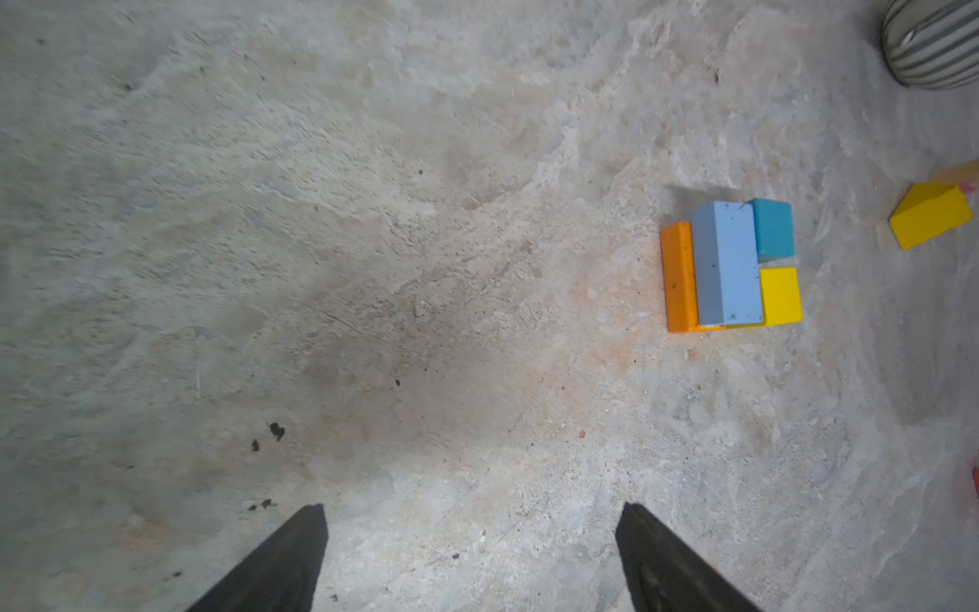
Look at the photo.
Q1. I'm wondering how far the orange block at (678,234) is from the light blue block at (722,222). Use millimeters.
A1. Somewhere around 20 millimeters.

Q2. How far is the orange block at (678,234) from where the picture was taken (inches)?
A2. Maybe 7.6 inches.

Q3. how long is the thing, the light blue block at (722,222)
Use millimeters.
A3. Around 61 millimeters, longest side.

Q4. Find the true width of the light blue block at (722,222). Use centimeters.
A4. That'd be about 3.3 centimeters.

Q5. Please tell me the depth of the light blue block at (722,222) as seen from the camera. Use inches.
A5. 7.1 inches, roughly.

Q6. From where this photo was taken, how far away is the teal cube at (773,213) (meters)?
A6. The depth is 0.193 meters.

